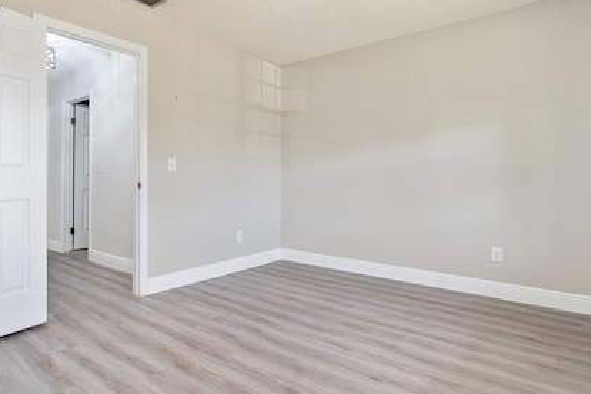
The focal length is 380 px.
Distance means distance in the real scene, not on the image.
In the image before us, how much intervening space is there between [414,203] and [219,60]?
8.06 ft

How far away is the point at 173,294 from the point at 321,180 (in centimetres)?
214

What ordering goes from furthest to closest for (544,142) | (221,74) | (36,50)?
(221,74), (544,142), (36,50)

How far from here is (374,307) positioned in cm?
312

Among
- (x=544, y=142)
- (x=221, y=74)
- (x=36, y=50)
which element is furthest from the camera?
(x=221, y=74)

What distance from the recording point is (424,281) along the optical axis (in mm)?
3837

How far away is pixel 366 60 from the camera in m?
4.15

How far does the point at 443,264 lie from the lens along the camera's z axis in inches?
148

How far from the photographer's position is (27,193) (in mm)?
2249

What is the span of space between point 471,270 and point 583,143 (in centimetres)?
130

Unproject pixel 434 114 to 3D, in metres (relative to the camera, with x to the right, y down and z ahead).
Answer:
(1.28, -0.78, 3.78)

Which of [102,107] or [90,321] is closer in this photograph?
[90,321]

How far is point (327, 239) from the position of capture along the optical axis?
14.6 feet

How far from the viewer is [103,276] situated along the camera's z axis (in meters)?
3.72

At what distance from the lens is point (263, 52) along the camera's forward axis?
4.23 meters

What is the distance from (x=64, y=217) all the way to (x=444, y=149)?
4751 millimetres

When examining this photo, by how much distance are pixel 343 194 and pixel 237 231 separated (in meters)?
1.25

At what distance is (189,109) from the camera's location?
140 inches

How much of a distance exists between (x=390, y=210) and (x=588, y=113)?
169 cm

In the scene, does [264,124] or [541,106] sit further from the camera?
[264,124]

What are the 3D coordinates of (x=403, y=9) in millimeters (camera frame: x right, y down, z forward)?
(867, -1567, 3289)

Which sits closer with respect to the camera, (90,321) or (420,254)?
(90,321)

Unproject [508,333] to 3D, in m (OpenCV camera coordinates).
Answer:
(1.38, 0.90, 2.73)
